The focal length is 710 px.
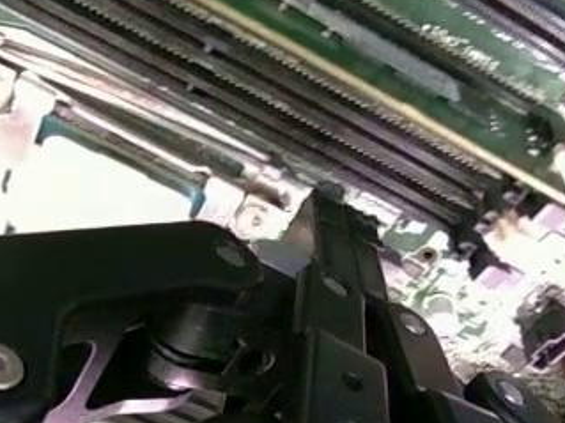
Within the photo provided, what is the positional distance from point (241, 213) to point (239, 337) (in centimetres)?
7.1

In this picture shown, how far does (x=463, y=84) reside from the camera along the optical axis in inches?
5.94

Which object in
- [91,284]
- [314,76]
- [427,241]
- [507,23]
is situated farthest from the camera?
[427,241]

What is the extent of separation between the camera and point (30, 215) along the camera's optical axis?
7.19 inches

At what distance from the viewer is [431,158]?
0.532 ft

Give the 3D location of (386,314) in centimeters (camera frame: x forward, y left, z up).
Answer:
(12.1, -1.8, -1.8)

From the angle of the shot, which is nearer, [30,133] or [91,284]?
[91,284]

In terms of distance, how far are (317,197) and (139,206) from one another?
0.050m

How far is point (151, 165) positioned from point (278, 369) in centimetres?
8.7

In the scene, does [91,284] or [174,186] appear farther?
[174,186]

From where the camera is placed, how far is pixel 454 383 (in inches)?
4.39

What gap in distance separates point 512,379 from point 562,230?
6.3 centimetres

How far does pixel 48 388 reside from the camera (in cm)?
7.2

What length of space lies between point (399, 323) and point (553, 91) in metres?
0.068

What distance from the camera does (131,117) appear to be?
0.167 meters

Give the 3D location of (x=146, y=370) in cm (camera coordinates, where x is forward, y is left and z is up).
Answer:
(10.6, 2.1, -2.4)

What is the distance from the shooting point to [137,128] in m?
0.168

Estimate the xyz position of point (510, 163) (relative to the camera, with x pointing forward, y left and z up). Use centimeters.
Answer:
(13.0, -4.1, 0.9)

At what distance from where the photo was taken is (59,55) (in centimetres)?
16.2

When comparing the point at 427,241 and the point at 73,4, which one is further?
the point at 427,241

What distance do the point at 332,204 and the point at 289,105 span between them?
0.082 ft

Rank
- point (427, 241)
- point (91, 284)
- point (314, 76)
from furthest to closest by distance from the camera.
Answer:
point (427, 241) → point (314, 76) → point (91, 284)

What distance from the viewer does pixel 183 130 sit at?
0.549 feet
